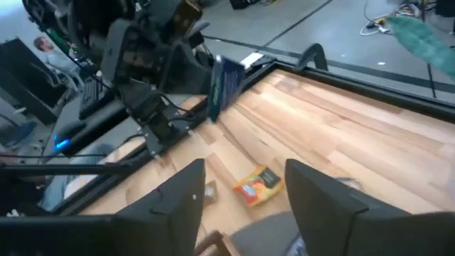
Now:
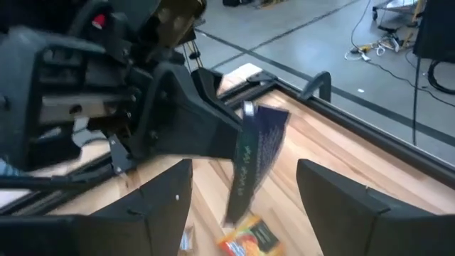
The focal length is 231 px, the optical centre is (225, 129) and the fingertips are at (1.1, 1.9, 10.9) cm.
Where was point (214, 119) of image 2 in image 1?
[204, 72]
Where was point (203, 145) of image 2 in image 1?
[198, 88]
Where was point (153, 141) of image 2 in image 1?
[170, 86]
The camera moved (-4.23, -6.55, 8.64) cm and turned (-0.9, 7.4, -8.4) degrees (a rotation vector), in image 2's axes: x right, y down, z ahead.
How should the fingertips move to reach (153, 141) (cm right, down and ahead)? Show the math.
Match in image 1: (170, 86)
Lens distortion: small
With the camera's turn undone = (170, 86) rotated by (0.9, -7.4, 8.4) degrees = (145, 70)
Shift in y = 70 − 141 = -71 px
Pixels from centre = 70 − 129 = -59 px
Depth = (focal length × move down − pixels from centre × move ahead) / shift = (231 × (-6.55) − (-59) × 8.64) / (-71) = (-1513.05 − (-509.76)) / (-71) = -1003.29 / (-71) = 14.1 cm
Right of the camera = (x − centre x) × depth / focal length = (153 − 225) × 14.1 / 231 = -4.4 cm
Down from the camera = (y − centre y) × depth / focal length = (141 − 129) × 14.1 / 231 = 0.7 cm
Offset = (right, down, depth) − fingertips = (-4.4, 0.7, 14.1) − (1.1, 1.9, 10.9) = (-5.5, -1.2, 3.2) cm
Is that point where the fingertips would close? no
